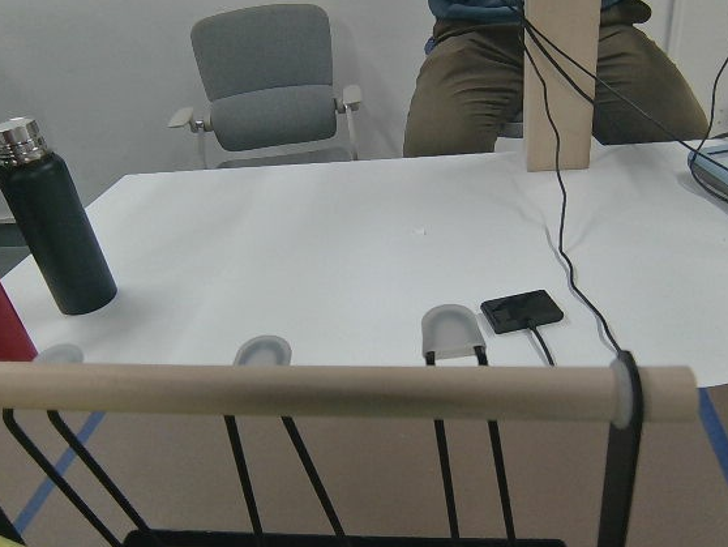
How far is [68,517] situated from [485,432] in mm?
253

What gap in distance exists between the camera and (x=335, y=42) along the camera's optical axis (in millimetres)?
2139

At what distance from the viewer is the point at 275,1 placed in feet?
6.868

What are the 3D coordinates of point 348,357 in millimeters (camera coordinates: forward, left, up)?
(610, 15, -84)

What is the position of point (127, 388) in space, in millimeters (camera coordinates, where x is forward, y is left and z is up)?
(168, 65, -32)

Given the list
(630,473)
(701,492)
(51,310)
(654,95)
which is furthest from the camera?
(654,95)

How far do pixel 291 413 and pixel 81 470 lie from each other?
290mm

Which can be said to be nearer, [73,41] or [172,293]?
[172,293]

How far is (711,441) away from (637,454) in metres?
0.237

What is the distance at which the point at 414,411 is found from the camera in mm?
154

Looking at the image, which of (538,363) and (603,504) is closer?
(603,504)

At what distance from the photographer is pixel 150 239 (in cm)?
90.1

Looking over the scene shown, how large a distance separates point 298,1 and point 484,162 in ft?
4.516

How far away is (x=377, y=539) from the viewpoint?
1.005 feet

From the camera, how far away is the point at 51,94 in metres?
2.372

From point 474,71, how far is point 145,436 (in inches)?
38.45

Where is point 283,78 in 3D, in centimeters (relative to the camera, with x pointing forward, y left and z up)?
(202.8, 26.4, 64.2)

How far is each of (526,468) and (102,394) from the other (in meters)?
0.251

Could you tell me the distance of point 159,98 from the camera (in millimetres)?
2330

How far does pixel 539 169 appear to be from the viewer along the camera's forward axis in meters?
0.944

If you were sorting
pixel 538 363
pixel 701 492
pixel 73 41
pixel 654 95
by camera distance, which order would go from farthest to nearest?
pixel 73 41, pixel 654 95, pixel 538 363, pixel 701 492

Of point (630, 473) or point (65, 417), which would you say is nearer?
point (630, 473)

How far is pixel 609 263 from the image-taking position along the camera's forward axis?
699 millimetres
